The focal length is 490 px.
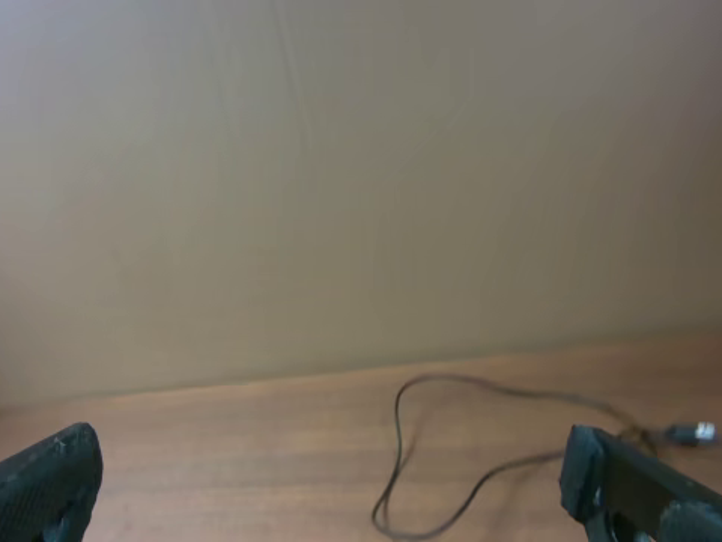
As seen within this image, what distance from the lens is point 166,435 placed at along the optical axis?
65.9cm

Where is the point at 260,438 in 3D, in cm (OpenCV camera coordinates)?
(-12.5, 20.8, 60.0)

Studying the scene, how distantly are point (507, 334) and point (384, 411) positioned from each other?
0.203 meters

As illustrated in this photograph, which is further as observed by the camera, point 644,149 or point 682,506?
point 644,149

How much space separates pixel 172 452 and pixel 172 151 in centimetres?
40.8

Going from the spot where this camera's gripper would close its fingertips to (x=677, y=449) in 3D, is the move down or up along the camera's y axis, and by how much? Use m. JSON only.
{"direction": "down", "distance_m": 0.119}

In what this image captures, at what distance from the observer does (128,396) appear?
818mm

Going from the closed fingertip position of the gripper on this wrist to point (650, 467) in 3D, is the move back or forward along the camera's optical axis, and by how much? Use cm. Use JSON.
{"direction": "back", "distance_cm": 1.9}

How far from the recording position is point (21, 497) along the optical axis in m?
0.068

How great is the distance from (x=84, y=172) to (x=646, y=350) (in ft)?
2.620

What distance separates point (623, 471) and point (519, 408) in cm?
49.0

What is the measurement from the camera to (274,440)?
0.590 m

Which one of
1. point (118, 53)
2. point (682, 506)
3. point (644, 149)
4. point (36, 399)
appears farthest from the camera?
point (36, 399)

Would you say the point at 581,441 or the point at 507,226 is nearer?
the point at 581,441

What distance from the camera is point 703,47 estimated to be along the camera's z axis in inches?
20.53

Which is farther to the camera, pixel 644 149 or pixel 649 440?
pixel 644 149

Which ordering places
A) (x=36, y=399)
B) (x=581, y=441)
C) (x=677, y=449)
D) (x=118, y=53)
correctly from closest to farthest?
(x=581, y=441) < (x=677, y=449) < (x=118, y=53) < (x=36, y=399)

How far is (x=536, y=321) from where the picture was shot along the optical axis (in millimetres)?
653

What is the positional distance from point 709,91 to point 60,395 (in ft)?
3.504

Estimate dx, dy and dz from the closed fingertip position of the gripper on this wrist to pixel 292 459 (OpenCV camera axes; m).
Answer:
(-0.073, 0.176, 0.447)

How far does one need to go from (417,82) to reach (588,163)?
22.3cm

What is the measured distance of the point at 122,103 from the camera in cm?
66.9

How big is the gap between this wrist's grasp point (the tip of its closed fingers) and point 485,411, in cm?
48.7

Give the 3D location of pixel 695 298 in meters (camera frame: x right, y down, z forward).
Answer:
(0.404, 0.034, 0.604)

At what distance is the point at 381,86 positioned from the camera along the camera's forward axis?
597 mm

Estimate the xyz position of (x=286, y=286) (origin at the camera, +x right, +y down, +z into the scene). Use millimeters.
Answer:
(-109, 23, 711)

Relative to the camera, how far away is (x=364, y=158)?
0.629m
